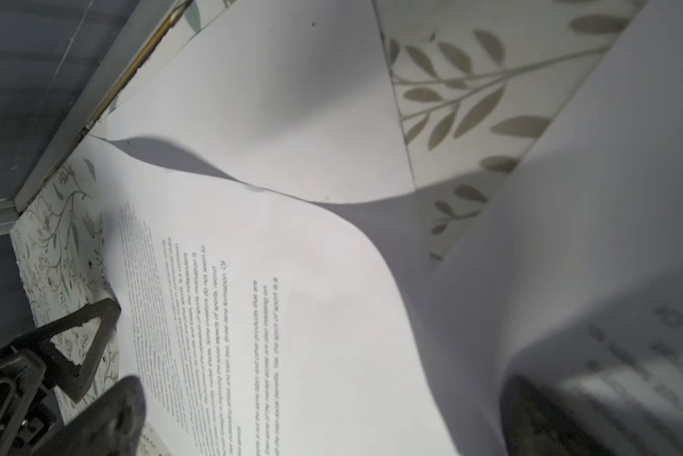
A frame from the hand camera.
The displacement from the fingertips to the sheet seen at (649, 274) in the end-effector frame is 66 millimeters to the right, 41 millimeters up and 5 millimeters back.
With the gripper as reference, the printed page seen at (266, 339) sits to the left.
The forward distance from the fingertips along the gripper's axis to the printed page seen at (266, 339) is 56 millimeters.
